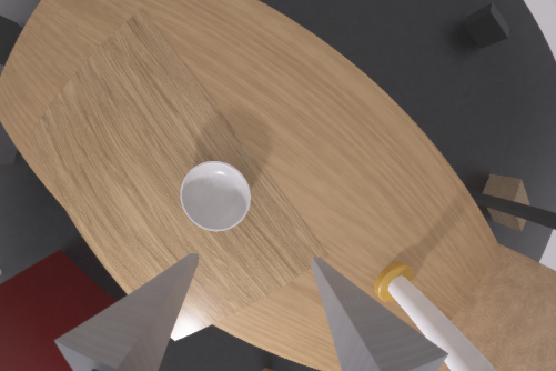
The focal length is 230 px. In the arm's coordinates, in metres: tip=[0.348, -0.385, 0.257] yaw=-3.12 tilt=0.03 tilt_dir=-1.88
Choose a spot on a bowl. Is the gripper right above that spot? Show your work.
Bowl: pixel (215, 196)
Spot straight below the gripper: (255, 197)
Gap right in the picture ≈ -0.065 m
Gap up in the picture ≈ 0.001 m
Picture right, in the arm's axes = (cos(yaw), sin(yaw)) = (cos(-3.12), sin(-3.12)) = (-1.000, -0.022)
Picture up, in the arm's axes = (-sin(yaw), cos(yaw)) = (0.022, -1.000)
Move = gap right × picture right + gap up × picture up = -0.065 × (-1.000, -0.022) + 0.001 × (0.022, -1.000) = (0.065, 0.000) m
New position = tip + move = (0.348, -0.385) + (0.065, 0.000) = (0.413, -0.385) m
Length of the move = √(0.065² + 0.000²) = 0.065 m
Lined up (within 0.02 m)? 0.065 ≥ 0.02, so no
